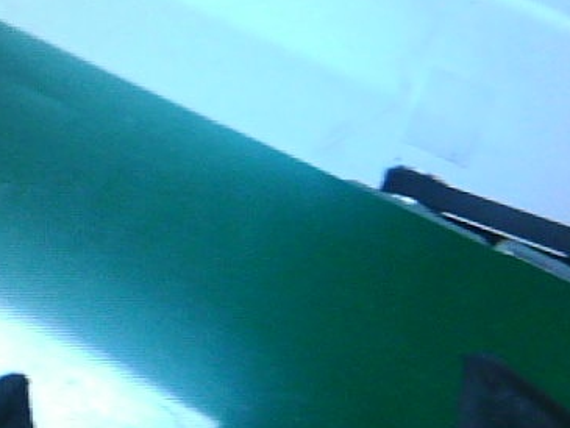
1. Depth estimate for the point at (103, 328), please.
223 mm
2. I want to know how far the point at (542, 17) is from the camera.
356 mm
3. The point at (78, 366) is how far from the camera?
219 mm
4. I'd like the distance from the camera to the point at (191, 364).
222 mm
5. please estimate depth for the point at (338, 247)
238 mm
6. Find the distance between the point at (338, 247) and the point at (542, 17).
183 mm
